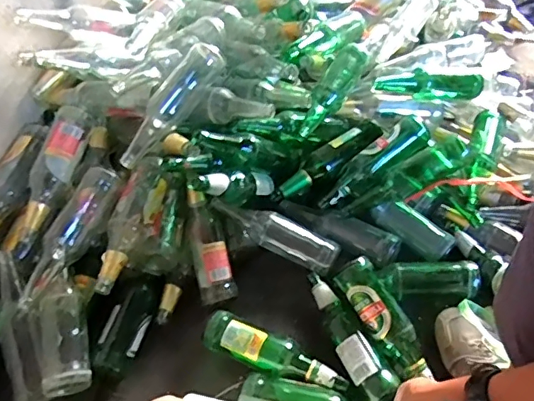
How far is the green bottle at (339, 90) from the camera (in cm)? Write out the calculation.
Opposite edges: (363, 44), (300, 136)
Physical size ≈ 23.0 cm
Size in the image = sqrt((363 - 300)^2 + (136 - 44)^2) = 112 px
Focal length ≈ 490 px
Distance from the camera = focal length * physical size / size in the image = 490 * 23.0 / 112 = 100.6 cm
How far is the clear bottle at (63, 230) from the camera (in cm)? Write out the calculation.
Opposite edges: (113, 171), (21, 309)
Physical size ≈ 29.5 cm
Size in the image = sqrt((113 - 21)^2 + (309 - 171)^2) = 166 px
Distance from the camera = focal length * physical size / size in the image = 490 * 29.5 / 166 = 87.1 cm
